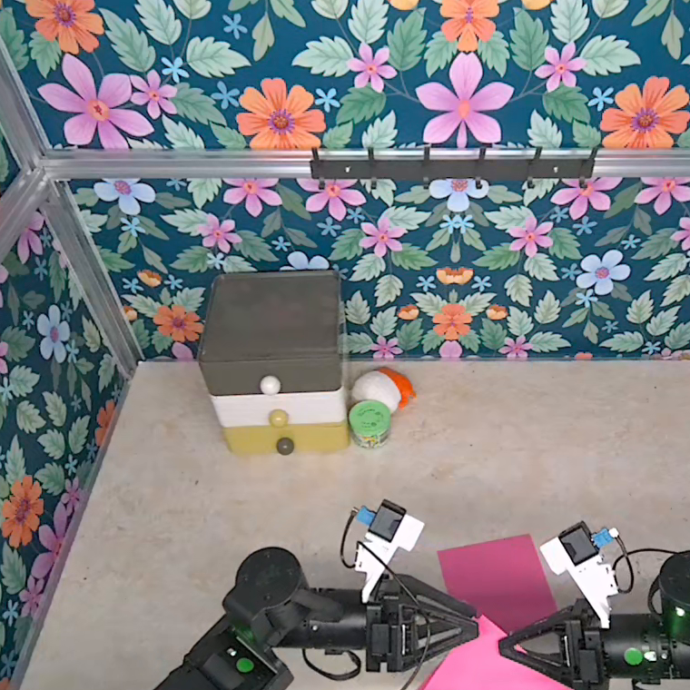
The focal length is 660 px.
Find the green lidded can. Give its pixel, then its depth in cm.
(370, 422), 107.0 cm
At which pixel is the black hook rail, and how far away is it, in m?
(428, 170), 0.948 m
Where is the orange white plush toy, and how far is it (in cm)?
(377, 383), 111.3 cm
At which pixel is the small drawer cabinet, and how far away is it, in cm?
(271, 365), 94.5 cm
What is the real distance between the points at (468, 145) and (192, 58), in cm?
38.0
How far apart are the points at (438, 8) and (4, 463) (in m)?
0.822
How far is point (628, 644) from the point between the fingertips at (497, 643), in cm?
12.5
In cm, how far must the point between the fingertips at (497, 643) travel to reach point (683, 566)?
19.6
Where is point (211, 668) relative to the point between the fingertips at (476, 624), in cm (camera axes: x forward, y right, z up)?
-4.9, -23.8, -2.4
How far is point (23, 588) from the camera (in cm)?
95.2
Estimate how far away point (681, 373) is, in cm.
122.3
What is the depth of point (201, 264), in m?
1.101
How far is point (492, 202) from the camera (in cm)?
101.2
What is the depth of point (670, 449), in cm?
111.5
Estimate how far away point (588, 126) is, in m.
0.925
